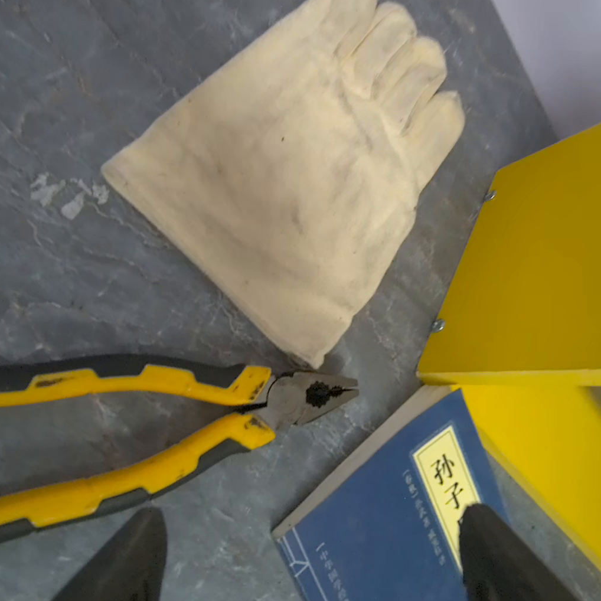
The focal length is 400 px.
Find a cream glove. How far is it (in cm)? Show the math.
Position in the image: (285, 180)
Endpoints: (226, 62), (406, 237)
Size in pixels = √((406 − 226)² + (237 − 62)²) = 251 px
Physical size ≈ 13.6 cm
Depth = focal length × physical size ÷ size in pixels = 400 × 13.6 ÷ 251 = 21.7 cm
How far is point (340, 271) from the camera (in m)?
0.225
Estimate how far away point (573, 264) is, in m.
0.218
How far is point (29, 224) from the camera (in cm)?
15.3
